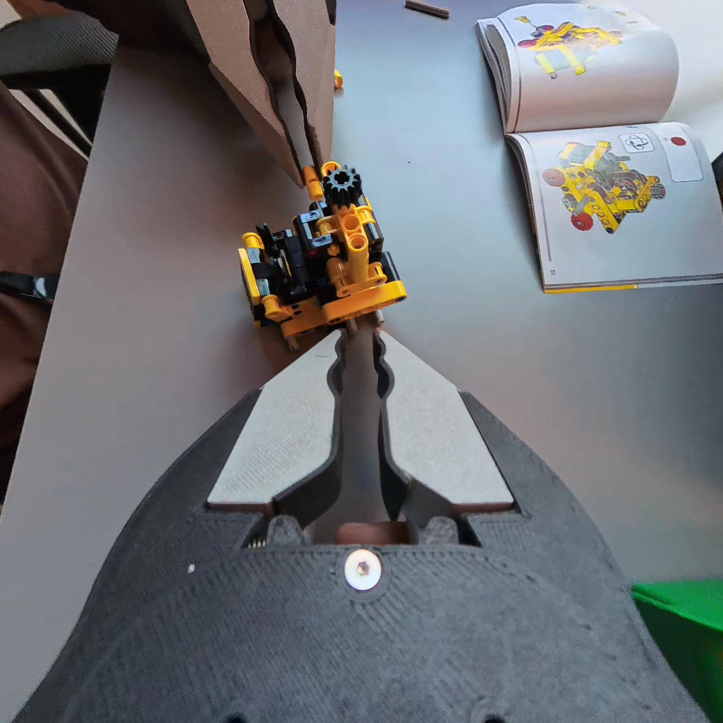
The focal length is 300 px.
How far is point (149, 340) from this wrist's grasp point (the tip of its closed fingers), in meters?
0.121

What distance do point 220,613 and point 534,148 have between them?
0.249 metres

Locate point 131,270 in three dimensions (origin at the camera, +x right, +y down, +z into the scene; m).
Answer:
(-0.141, -0.056, 0.186)

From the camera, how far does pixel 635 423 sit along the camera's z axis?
14.6 centimetres

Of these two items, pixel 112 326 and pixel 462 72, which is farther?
pixel 462 72

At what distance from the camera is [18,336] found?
221 millimetres

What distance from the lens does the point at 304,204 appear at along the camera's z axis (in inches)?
7.69

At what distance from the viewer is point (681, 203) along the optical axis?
0.170 meters

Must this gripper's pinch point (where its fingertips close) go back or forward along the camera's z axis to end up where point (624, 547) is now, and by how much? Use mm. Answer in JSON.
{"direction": "back", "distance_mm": 22}

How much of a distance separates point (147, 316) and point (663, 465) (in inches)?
10.87

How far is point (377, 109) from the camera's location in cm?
21.8

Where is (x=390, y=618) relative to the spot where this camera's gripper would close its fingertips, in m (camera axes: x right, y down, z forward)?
(0.005, 0.052, -0.108)

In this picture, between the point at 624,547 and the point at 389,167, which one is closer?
the point at 624,547

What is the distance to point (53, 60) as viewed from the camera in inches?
12.74

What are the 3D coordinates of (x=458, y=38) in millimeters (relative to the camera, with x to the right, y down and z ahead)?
(76, -251, 236)

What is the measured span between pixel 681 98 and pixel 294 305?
300 mm

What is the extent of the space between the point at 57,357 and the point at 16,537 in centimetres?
9.0

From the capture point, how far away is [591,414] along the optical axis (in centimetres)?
14.8

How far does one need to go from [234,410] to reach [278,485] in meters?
0.030

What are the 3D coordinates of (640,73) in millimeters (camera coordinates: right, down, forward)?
(172, -178, 187)

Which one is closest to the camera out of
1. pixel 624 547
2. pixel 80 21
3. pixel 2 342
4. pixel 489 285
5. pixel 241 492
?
pixel 241 492

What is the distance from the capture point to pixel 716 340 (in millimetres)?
156

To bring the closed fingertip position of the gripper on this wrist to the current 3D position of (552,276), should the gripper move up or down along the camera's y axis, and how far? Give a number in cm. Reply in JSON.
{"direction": "up", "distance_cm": 3.3}

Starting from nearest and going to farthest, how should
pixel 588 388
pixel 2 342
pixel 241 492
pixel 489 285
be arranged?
pixel 241 492, pixel 588 388, pixel 489 285, pixel 2 342

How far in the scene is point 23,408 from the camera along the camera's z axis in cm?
24.7

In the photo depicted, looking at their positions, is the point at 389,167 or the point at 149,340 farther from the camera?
the point at 389,167

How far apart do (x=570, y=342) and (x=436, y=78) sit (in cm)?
21.6
